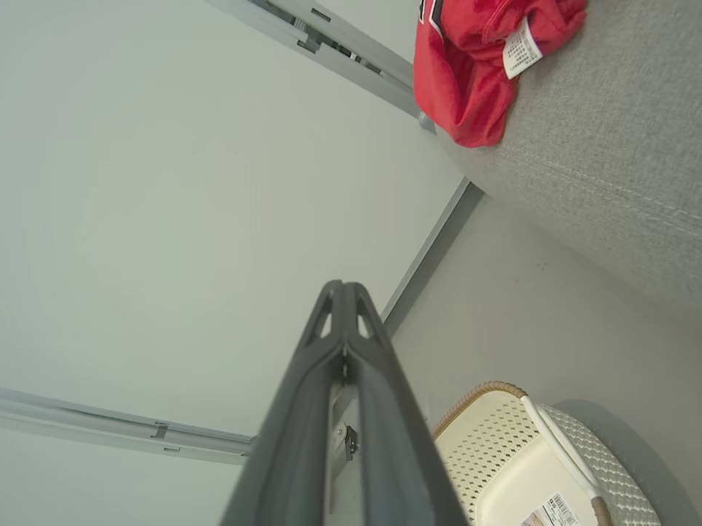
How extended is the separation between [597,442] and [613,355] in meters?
0.122

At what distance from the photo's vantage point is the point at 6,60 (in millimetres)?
528

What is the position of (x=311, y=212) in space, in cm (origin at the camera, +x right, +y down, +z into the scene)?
(-8.3, -10.6, 75.3)

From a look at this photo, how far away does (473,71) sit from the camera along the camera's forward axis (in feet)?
0.963

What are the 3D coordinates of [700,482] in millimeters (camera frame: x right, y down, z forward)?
(359, 225, 363)

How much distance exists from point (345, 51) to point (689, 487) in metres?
0.762

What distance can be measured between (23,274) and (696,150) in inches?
38.45

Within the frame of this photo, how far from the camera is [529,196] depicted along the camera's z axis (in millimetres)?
300

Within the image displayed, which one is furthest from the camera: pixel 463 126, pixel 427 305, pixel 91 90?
pixel 427 305

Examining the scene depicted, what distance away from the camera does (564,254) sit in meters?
0.589

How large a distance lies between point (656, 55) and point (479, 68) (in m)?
0.130

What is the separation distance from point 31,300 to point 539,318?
0.990m

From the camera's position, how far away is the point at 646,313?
464 mm

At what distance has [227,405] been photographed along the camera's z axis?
3.080 feet

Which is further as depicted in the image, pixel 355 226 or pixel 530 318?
pixel 355 226

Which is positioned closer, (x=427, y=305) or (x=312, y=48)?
(x=312, y=48)

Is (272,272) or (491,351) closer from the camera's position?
(491,351)

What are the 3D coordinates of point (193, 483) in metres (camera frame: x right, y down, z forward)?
(-0.360, 0.507, 0.792)

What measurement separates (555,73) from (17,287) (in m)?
0.958

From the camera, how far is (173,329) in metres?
0.809

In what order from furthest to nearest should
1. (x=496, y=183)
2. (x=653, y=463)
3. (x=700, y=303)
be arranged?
1. (x=653, y=463)
2. (x=496, y=183)
3. (x=700, y=303)

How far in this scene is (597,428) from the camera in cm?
46.4

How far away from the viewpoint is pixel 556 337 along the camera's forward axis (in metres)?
0.559
